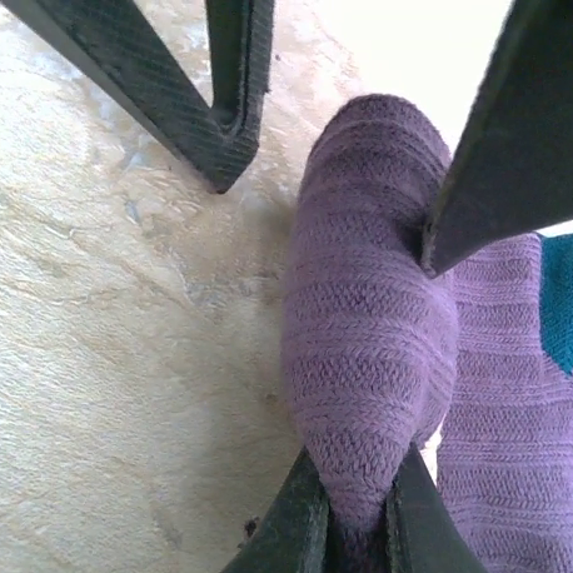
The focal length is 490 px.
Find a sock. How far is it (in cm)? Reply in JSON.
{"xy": [369, 337], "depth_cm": 7.8}
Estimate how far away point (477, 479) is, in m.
0.111
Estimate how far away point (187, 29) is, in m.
0.119
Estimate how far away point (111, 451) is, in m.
0.086
